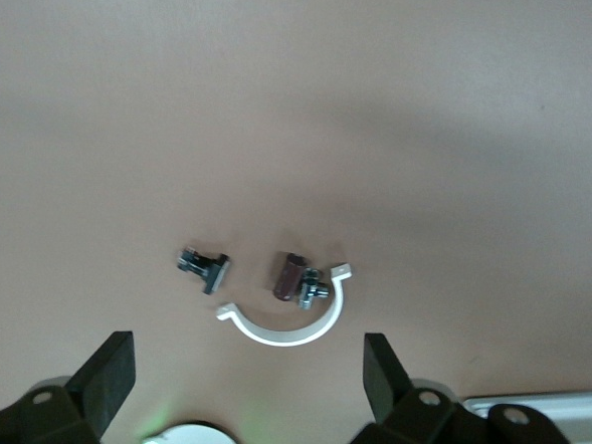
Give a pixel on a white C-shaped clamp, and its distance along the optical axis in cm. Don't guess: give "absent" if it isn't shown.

(285,339), 57.8 cm

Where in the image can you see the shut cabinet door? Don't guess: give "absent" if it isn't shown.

absent

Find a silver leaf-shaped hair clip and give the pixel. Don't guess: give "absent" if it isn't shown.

absent

